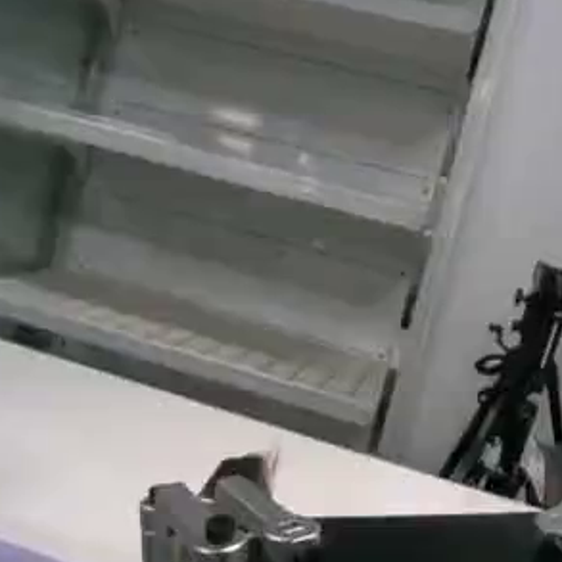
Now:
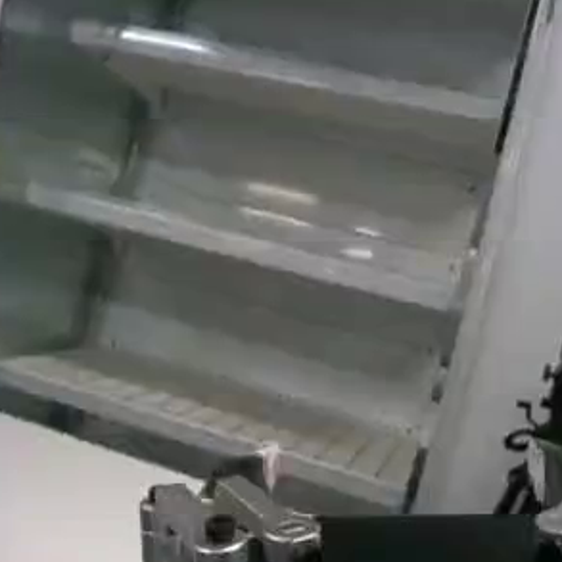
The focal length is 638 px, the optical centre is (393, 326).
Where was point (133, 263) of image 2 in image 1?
[98, 183]
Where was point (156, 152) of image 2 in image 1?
[117, 62]
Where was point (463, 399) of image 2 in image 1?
[434, 323]
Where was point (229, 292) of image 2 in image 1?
[197, 213]
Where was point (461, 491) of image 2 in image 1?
[432, 412]
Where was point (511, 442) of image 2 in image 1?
[482, 365]
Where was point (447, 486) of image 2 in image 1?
[419, 407]
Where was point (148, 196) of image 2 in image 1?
[111, 110]
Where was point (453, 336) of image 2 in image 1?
[425, 259]
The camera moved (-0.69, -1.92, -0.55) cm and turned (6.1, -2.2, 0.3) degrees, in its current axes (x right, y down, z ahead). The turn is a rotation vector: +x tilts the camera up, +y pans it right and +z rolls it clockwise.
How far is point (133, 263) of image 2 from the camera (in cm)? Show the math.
In image 1: (98, 183)
Lens distortion: small
Without the rotation = (98, 183) rotated by (-6.1, 2.2, -0.3) degrees = (132, 256)
Disparity in y = 256 - 263 = -7 px, too small to triangulate
Depth ≈ 161.5 cm
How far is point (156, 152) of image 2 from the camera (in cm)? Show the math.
In image 1: (117, 62)
Lens distortion: small
Without the rotation = (117, 62) rotated by (-6.1, 2.2, -0.3) degrees = (154, 143)
Disparity in y = 143 - 152 = -9 px, too small to triangulate
Depth ≈ 161.5 cm
